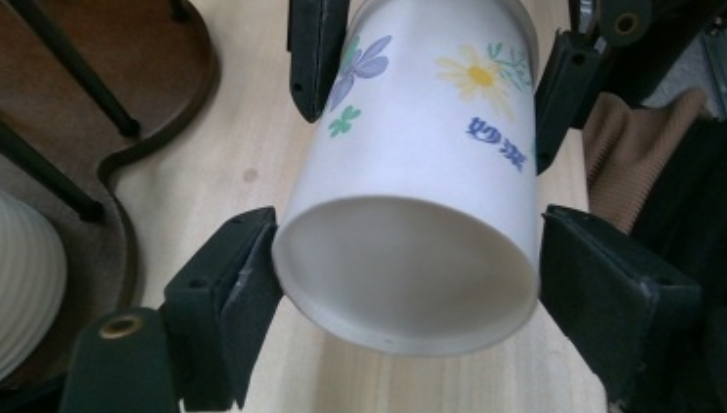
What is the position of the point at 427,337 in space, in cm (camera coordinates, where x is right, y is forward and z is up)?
(1.5, 9.9, -3.1)

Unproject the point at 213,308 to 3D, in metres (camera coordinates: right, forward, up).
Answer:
(-0.022, 0.063, -0.015)

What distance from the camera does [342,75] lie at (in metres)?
0.104

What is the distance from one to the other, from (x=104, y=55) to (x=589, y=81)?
193 millimetres

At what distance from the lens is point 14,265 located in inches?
4.82

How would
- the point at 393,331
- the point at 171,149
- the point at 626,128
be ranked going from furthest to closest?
the point at 626,128 > the point at 171,149 > the point at 393,331

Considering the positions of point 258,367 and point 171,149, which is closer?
point 258,367

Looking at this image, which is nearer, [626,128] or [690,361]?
[690,361]

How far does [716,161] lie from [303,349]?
0.868ft

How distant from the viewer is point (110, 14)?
0.649ft

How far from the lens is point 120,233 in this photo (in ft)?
0.515

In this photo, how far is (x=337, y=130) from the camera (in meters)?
0.086

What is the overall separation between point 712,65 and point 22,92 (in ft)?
4.882

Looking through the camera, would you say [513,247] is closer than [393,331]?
Yes

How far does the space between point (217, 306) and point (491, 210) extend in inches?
1.84

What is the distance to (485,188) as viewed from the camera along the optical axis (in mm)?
73

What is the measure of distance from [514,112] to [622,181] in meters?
0.203

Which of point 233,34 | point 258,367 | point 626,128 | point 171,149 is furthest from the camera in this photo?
point 626,128

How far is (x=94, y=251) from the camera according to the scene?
15.3cm

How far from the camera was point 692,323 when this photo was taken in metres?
0.064

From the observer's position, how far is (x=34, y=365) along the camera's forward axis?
0.136m

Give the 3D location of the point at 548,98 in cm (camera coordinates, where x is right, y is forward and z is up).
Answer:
(4.7, 10.7, 2.7)

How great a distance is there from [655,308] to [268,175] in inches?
5.91
